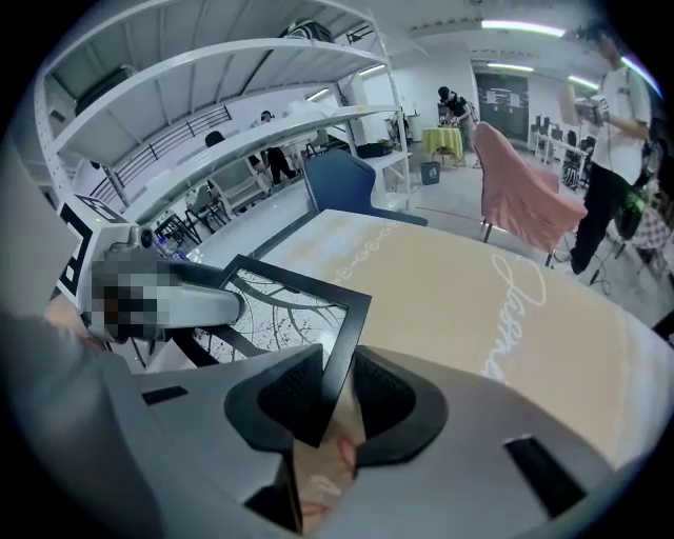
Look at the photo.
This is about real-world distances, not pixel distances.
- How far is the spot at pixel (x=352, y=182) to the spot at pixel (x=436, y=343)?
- 85.6 centimetres
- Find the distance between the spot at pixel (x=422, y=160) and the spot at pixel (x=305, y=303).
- 345.9 centimetres
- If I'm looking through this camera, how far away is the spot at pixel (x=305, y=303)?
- 14.4 centimetres
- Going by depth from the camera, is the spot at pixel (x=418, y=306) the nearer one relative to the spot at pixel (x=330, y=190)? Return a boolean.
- true
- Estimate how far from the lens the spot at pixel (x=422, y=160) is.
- 244.1 centimetres
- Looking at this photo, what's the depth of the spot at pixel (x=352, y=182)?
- 78.8 centimetres
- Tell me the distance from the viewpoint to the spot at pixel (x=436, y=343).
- 10.4 centimetres
